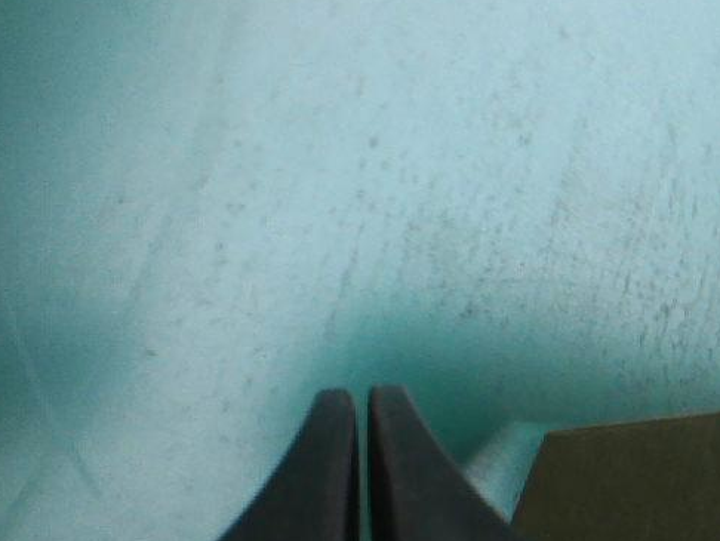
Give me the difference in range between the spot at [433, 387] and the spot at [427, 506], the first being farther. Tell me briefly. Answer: Something like 8.2 inches.
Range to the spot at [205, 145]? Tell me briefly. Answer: 9.9 inches or so.
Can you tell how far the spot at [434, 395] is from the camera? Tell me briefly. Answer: Looks like 11.5 inches.
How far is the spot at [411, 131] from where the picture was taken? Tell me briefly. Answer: Looks like 11.4 inches.
